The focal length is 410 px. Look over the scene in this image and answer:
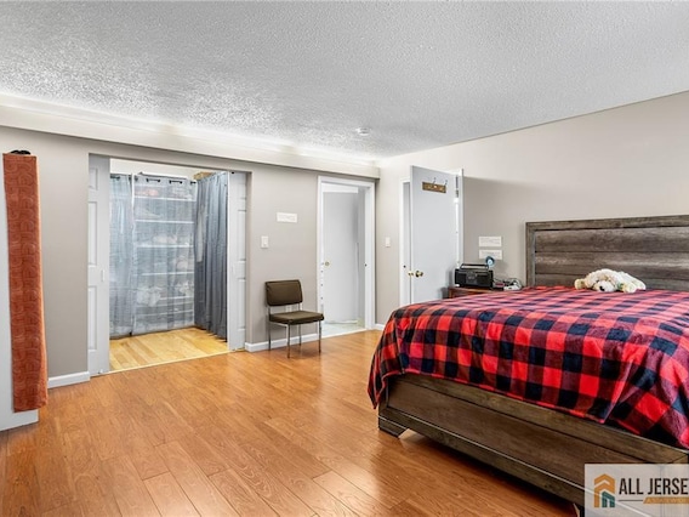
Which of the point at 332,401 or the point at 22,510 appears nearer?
the point at 22,510

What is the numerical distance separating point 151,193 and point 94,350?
2.52 m

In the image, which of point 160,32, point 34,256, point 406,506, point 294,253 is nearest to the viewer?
point 406,506

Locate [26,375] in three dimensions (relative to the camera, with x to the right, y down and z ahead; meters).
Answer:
(-2.13, 0.78, 2.78)

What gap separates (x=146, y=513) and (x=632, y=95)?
4.43m

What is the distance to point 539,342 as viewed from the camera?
1.93m

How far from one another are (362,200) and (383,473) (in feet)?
14.9

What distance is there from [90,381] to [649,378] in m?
4.17

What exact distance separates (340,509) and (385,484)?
0.98 ft

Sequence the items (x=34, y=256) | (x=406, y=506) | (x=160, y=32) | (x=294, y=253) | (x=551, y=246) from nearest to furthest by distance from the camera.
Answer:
1. (x=406, y=506)
2. (x=160, y=32)
3. (x=34, y=256)
4. (x=551, y=246)
5. (x=294, y=253)

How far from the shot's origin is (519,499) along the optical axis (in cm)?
195

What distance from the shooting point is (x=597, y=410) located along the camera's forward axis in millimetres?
1730

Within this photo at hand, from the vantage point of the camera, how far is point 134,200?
5.57m

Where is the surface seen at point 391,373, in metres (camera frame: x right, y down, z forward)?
(0.30, 0.72, 2.57)

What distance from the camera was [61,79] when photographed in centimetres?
303

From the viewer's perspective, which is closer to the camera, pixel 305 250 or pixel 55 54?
pixel 55 54

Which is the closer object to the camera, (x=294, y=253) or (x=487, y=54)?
(x=487, y=54)

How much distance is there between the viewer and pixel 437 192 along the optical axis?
4688mm

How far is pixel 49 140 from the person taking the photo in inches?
140

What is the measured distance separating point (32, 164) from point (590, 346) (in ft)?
11.7

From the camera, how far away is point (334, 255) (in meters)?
6.61

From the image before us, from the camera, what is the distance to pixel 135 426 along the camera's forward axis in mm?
2824

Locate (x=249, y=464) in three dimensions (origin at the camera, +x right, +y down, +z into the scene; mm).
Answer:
(-536, 1159, 2313)
